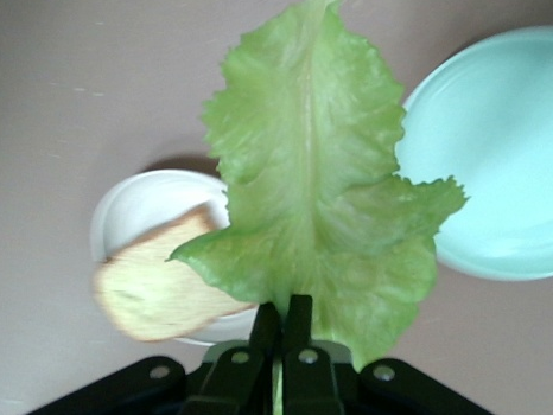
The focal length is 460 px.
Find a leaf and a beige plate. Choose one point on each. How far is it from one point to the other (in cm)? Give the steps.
Leaf: pixel (312, 190), depth ≈ 16.0 cm
Beige plate: pixel (144, 208), depth ≈ 45.2 cm
Offset in the image plane ≈ 17.5 cm
Depth offset = 45.2 − 16.0 = 29.2 cm
Total distance = √(offset in the image plane² + depth offset²) = √(17.5² + 29.2²) = 34.0 cm
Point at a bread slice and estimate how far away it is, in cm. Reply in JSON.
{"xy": [157, 286], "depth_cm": 45.4}
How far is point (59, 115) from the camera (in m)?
0.443
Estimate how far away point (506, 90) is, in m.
0.343
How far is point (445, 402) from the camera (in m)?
0.098
